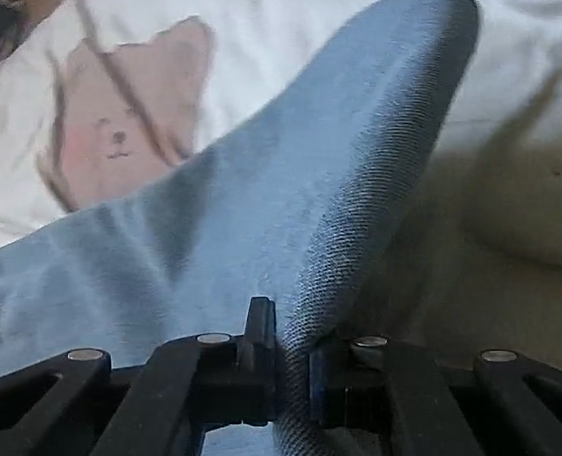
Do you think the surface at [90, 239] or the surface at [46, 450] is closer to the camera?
the surface at [46, 450]
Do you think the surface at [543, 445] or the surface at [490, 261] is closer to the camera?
the surface at [543, 445]
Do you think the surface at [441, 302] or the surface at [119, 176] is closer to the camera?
the surface at [441, 302]
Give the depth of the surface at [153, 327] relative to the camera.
32.3 cm
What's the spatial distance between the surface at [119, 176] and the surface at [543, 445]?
40.9 cm
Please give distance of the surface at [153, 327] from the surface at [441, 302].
15.7 cm
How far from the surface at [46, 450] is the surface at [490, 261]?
22.1 cm
